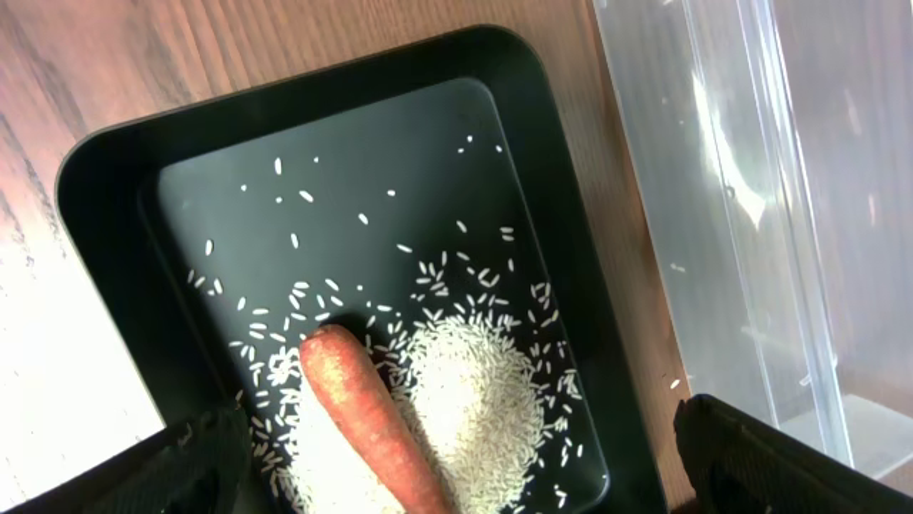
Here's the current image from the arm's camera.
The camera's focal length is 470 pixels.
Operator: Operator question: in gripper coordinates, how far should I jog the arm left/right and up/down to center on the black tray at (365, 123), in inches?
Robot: It's 1.7 inches left and 1.3 inches up.
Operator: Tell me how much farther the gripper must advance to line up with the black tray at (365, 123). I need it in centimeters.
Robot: 14.9 centimeters.
